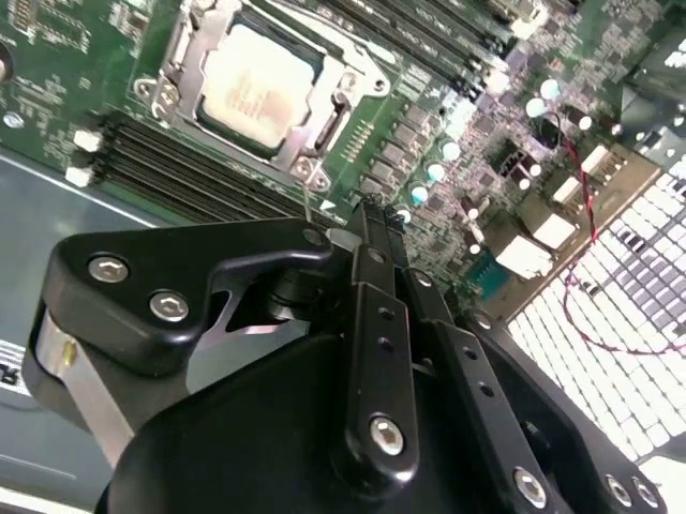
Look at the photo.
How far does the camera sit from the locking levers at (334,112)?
19.7 centimetres.
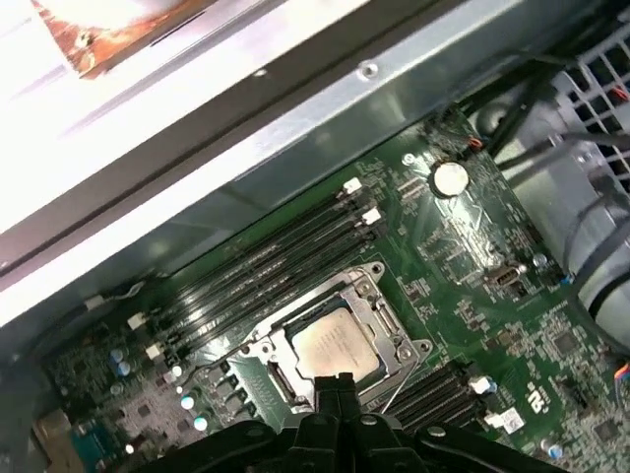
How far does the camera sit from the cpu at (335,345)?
23.1 centimetres.
